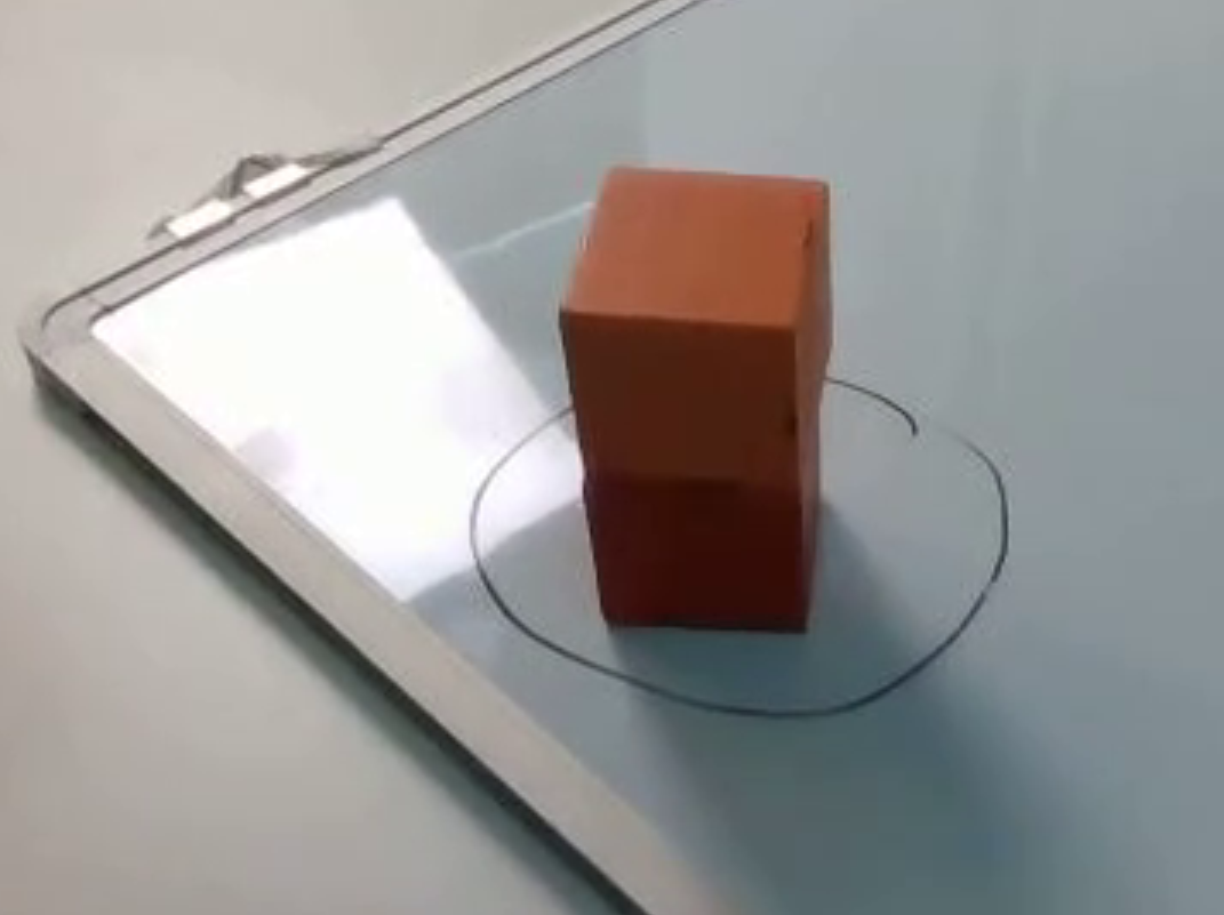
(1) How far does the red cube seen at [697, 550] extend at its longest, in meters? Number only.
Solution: 0.107
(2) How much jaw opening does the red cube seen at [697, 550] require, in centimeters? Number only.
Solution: 5.4
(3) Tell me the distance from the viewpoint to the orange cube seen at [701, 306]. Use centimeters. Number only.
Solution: 43.2
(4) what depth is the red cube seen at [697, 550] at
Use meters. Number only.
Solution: 0.482
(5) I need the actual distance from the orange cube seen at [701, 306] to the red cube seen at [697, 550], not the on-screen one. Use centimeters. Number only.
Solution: 6.9
